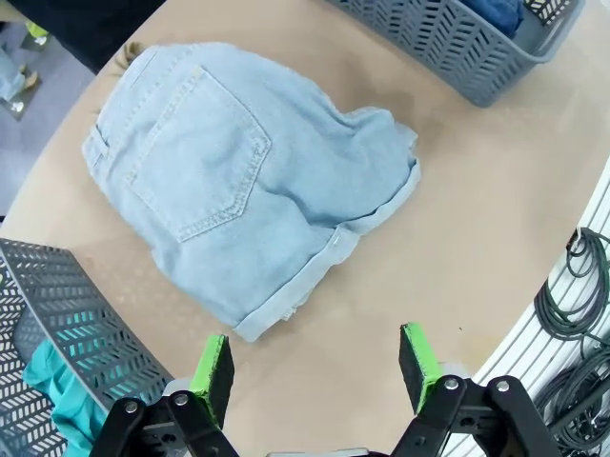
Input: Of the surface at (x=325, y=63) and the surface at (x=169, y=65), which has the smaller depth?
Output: the surface at (x=169, y=65)
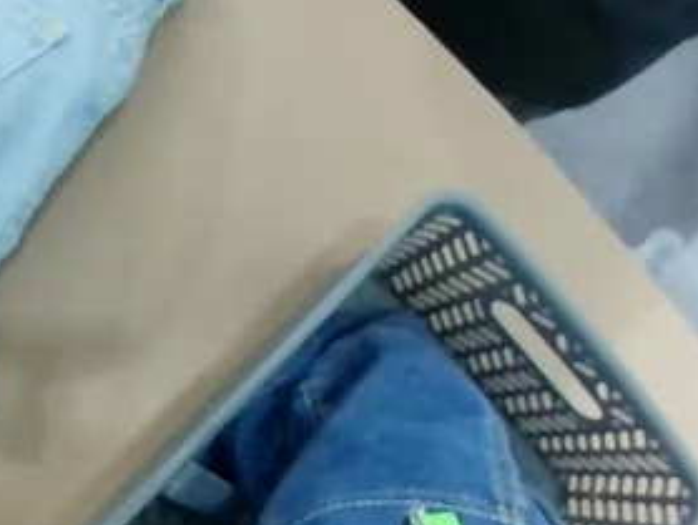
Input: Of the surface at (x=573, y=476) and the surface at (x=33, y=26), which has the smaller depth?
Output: the surface at (x=33, y=26)
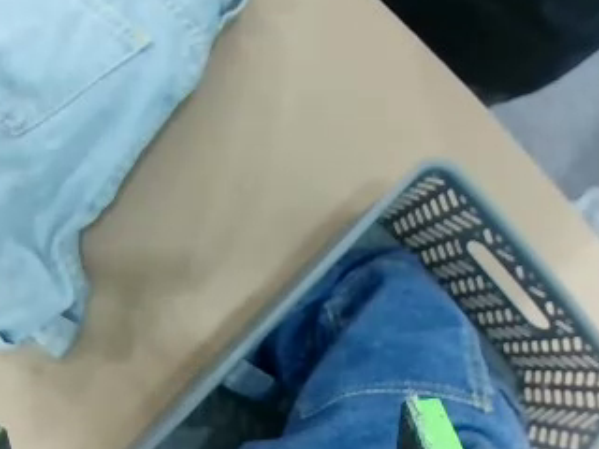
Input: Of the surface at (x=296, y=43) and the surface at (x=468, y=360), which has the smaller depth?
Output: the surface at (x=468, y=360)
